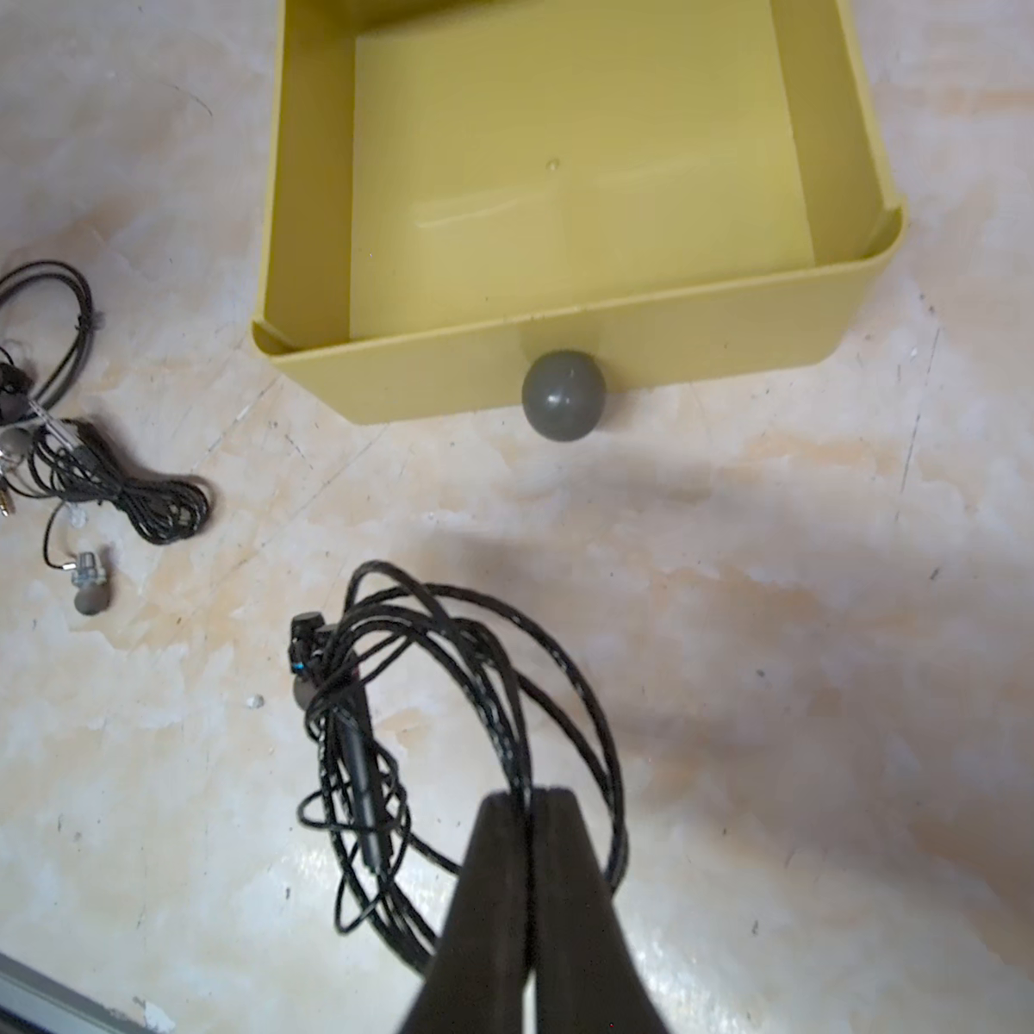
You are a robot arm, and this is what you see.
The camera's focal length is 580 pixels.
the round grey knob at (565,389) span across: 2.7 centimeters.
